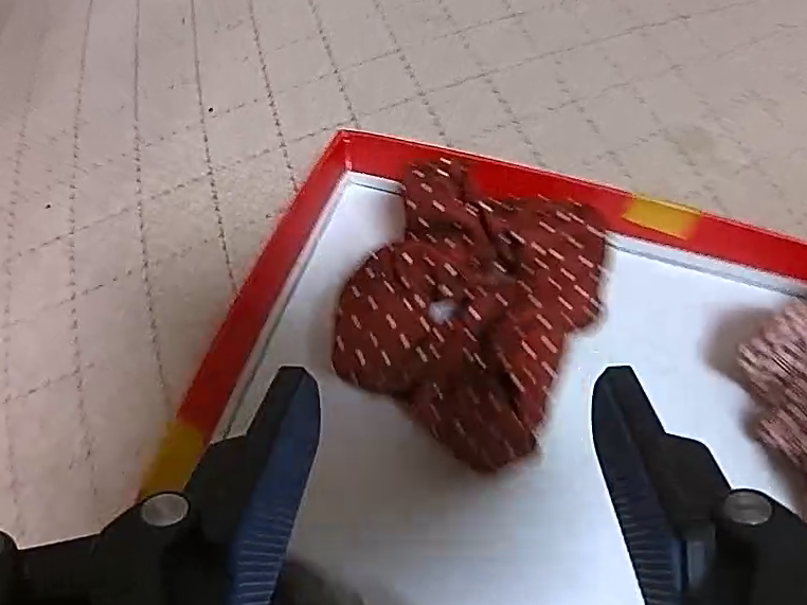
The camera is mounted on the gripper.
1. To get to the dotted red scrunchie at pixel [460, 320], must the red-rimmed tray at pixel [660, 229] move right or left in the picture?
left
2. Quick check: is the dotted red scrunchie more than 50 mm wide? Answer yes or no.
yes
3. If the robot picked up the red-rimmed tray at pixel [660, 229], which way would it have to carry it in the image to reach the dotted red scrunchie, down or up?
down
